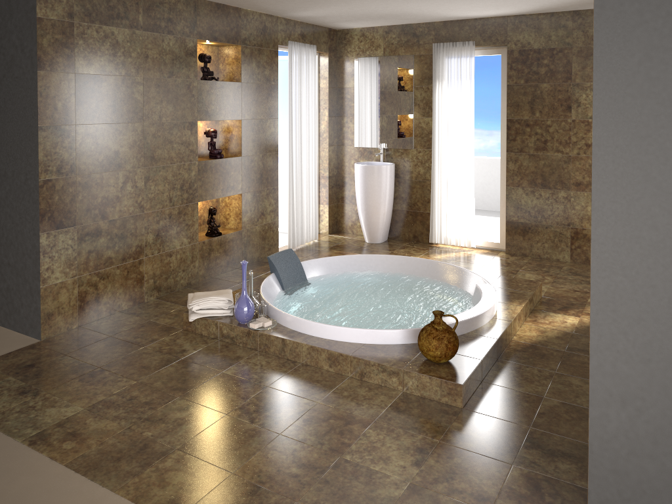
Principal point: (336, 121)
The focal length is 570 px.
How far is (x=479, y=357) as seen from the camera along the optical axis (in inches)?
127

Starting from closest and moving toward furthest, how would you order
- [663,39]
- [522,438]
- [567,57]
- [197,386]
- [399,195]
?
1. [663,39]
2. [522,438]
3. [197,386]
4. [567,57]
5. [399,195]

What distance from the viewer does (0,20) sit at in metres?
3.93

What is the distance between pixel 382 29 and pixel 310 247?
2641 millimetres

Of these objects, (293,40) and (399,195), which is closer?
(293,40)

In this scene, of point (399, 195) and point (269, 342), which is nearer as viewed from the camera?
point (269, 342)

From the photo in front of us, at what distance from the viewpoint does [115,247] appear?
4257 mm

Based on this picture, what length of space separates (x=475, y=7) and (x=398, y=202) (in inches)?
95.6

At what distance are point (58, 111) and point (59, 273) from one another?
43.5 inches

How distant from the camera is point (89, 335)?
12.7ft

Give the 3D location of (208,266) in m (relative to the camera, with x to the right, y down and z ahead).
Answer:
(-1.15, 1.31, 5.10)

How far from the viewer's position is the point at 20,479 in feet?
7.77

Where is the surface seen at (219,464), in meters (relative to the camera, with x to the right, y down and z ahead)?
(-0.51, 1.49, 2.46)

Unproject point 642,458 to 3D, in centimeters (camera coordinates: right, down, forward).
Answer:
(105, 116, 195)

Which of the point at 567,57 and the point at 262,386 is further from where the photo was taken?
the point at 567,57

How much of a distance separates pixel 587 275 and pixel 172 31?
4283mm

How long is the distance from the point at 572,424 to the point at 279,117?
4.93 m

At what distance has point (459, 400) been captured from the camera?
2.93m

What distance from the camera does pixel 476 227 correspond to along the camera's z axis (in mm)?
7419

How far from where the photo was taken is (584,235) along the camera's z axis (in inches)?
219

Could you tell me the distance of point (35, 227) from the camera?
148 inches

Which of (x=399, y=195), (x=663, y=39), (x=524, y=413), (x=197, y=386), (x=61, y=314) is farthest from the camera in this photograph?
(x=399, y=195)

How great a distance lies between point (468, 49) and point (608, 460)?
459 cm
